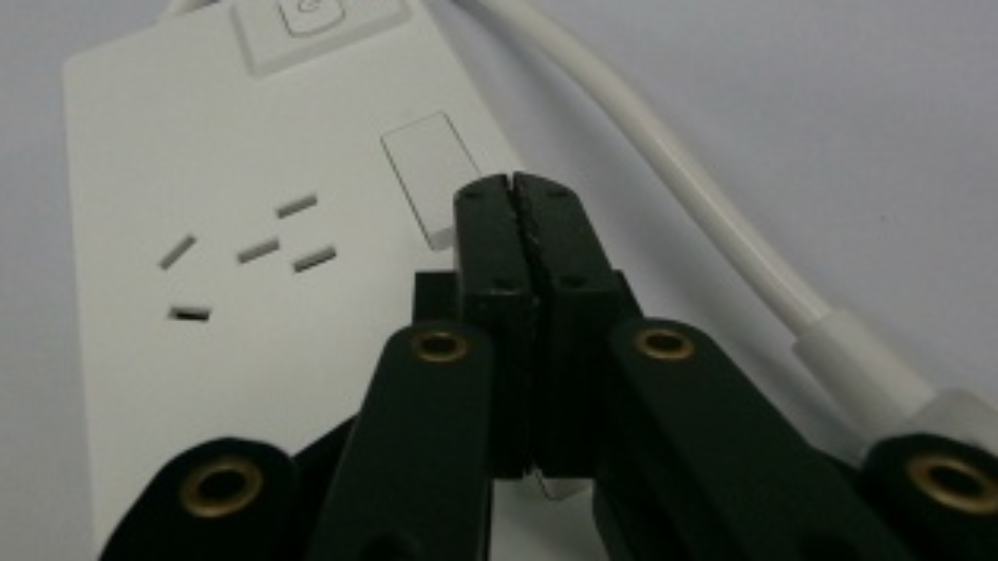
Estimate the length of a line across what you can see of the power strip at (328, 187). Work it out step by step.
Physical size ≈ 8.3 cm
Opposite edges: (76, 303), (488, 114)
Size in the image = √((488 − 76)² + (303 − 114)²) = 453 px
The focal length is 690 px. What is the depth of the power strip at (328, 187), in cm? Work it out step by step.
Depth = focal length × physical size ÷ size in the image = 690 × 8.3 ÷ 453 = 12.6 cm
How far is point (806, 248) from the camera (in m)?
0.14
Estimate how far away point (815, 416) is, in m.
0.11
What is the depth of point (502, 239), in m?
0.09
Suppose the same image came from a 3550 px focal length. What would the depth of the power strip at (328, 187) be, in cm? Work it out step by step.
Depth = focal length × physical size ÷ size in the image = 3550 × 8.3 ÷ 453 = 65.0 cm
